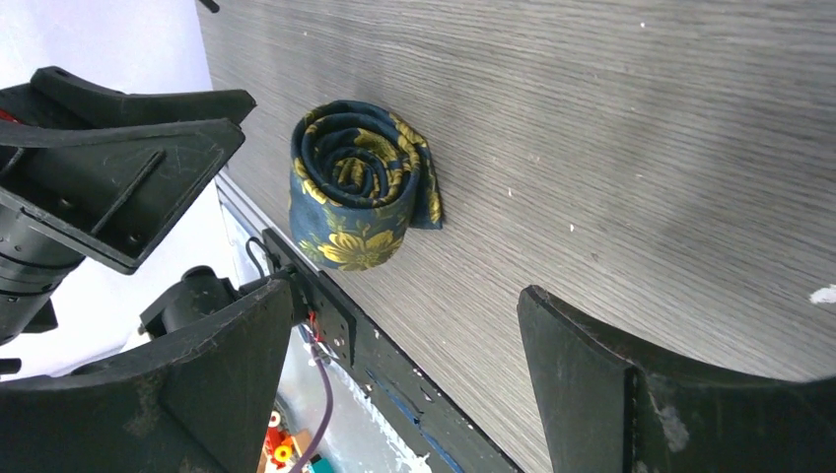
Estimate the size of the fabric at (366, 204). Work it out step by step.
True span: about 9.4 cm
Edges: (366, 103), (366, 268)
Span in the image = 268 - 103 = 165 px
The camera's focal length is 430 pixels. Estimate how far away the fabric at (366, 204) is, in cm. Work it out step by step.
Depth = focal length * true span / span in the image = 430 * 9.4 / 165 = 24.5 cm
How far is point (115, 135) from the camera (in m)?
0.186
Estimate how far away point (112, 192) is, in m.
0.196
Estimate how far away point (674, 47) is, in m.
0.130
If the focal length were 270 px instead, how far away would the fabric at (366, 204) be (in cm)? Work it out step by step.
Depth = focal length * true span / span in the image = 270 * 9.4 / 165 = 15.4 cm
